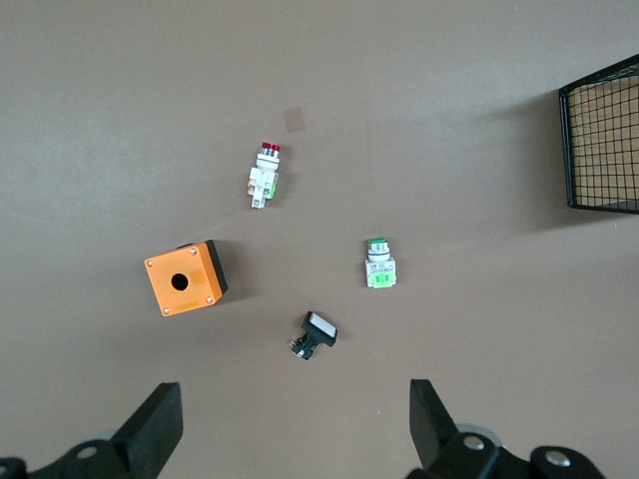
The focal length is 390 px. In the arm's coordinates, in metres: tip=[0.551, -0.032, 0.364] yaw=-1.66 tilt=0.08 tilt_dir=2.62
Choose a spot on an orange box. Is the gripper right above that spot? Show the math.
Orange box: pixel (185, 274)
Going straight down, the gripper lands at: (324, 245)
Error right in the picture ≈ -0.168 m
Error up in the picture ≈ -0.022 m
Picture right, in the arm's axes = (cos(yaw), sin(yaw)) = (cos(-1.66), sin(-1.66)) = (-0.089, -0.996)
Picture up, in the arm's axes = (-sin(yaw), cos(yaw)) = (0.996, -0.089)
Move = error right × picture right + error up × picture up = -0.168 × (-0.089, -0.996) + (-0.022) × (0.996, -0.089) = (-0.007, 0.169) m
Target = tip + move = (0.551, -0.032) + (-0.007, 0.169) = (0.544, 0.137) m
Distance to move = √((-0.007)² + 0.169²) = 0.169 m
Lined up (within 0.02 m)? 0.169 ≥ 0.02, so no
